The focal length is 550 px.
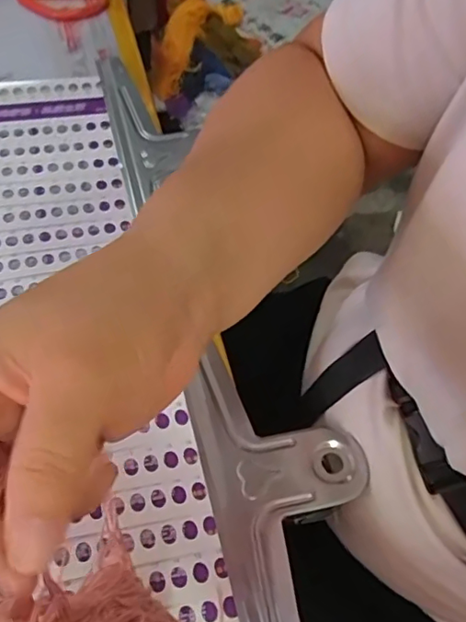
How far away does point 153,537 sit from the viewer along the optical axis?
1.074 feet

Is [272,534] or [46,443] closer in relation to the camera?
[46,443]

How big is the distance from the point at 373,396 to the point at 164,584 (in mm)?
180

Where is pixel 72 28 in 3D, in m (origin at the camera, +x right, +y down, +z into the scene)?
(-0.175, -0.289, 0.607)

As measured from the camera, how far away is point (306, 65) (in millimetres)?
315

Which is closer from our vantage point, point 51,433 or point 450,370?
point 51,433

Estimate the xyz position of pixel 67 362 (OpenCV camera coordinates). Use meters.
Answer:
(-0.049, 0.016, 0.154)

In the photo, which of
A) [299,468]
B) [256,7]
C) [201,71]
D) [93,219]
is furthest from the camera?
[256,7]

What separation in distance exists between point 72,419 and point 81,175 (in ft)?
1.268

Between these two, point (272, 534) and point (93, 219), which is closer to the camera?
point (272, 534)

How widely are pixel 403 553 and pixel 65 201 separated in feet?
1.247

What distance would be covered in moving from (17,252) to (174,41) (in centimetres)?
121.2

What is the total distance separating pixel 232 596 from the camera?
0.315m

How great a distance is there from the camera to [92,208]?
475 millimetres

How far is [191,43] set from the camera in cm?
150.9

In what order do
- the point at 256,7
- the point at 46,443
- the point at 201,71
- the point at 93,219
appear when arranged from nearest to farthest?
the point at 46,443 < the point at 93,219 < the point at 201,71 < the point at 256,7

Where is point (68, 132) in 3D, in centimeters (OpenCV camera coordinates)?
(-15.7, -16.0, 52.3)

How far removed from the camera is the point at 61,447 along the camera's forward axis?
0.481ft

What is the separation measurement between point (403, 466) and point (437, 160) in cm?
17.7

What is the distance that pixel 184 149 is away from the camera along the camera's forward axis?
514mm

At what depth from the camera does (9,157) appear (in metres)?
0.497

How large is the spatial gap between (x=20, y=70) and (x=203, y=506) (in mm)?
461

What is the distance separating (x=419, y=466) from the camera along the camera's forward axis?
0.343m
